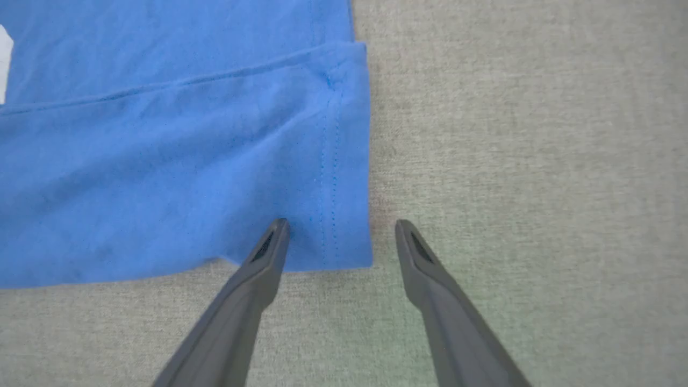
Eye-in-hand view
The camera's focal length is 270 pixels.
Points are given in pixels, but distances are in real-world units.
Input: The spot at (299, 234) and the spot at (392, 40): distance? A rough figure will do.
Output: 0.10 m
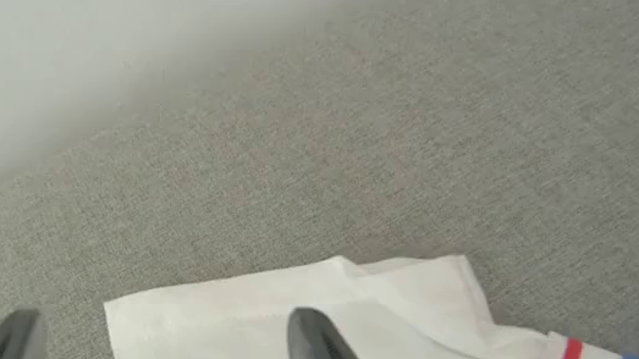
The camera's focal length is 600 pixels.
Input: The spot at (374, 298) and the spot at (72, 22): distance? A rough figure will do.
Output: 0.22 m
